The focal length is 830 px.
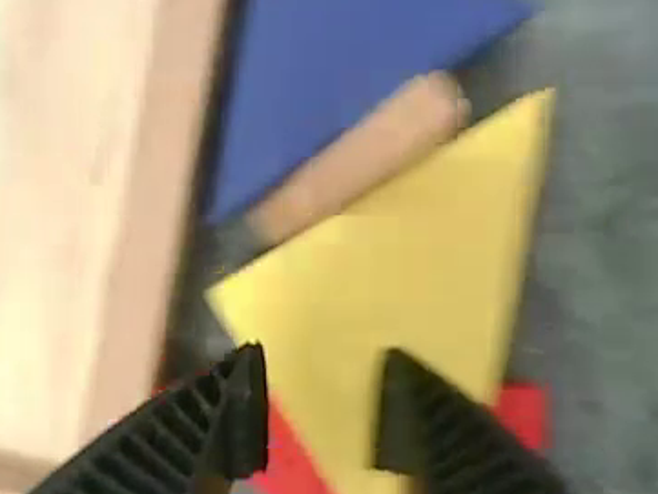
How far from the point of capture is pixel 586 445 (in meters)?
0.17

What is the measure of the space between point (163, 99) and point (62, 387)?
58 mm

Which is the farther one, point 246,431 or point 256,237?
point 256,237

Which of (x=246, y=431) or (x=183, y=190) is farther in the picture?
(x=183, y=190)

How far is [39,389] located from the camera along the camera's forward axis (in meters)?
0.16

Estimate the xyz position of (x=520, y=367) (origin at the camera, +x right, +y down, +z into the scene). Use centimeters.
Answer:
(3.7, 2.4, 16.4)

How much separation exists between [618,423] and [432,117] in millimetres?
73

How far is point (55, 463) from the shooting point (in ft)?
0.52

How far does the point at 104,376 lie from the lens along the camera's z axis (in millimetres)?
156

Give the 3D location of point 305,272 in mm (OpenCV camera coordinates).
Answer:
(-4, 5, 150)

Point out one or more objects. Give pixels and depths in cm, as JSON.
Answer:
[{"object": "dark blue triangle", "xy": [330, 44], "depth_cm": 14.8}, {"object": "yellow triangle", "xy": [431, 274], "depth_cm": 15.1}]

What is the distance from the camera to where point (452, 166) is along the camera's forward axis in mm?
149

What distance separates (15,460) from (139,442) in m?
0.07

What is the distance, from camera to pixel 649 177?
6.28 inches

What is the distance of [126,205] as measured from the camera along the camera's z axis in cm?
15.3

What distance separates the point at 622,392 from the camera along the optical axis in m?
0.17
